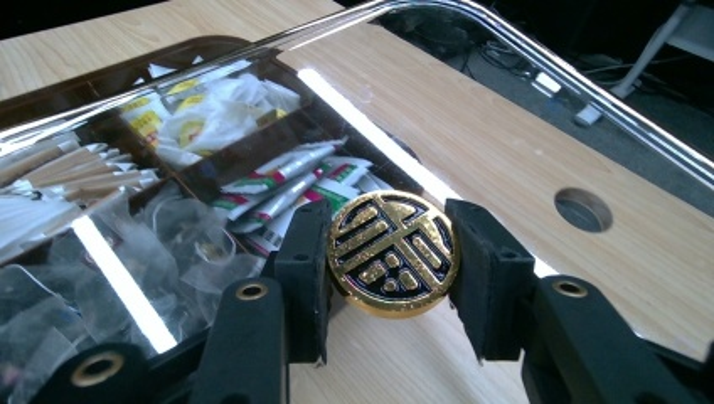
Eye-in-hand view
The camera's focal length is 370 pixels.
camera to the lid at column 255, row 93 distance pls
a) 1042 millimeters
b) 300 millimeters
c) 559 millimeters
b) 300 millimeters
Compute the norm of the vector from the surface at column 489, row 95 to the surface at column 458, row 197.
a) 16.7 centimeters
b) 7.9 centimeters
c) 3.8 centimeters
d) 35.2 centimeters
a) 16.7 centimeters
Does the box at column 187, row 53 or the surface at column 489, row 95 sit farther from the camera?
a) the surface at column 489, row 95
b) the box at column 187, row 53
a) the surface at column 489, row 95
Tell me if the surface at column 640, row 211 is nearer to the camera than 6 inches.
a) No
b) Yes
a) No
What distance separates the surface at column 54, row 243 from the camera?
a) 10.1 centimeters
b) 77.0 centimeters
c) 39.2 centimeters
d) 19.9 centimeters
d) 19.9 centimeters
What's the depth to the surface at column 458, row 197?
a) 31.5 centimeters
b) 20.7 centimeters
a) 31.5 centimeters
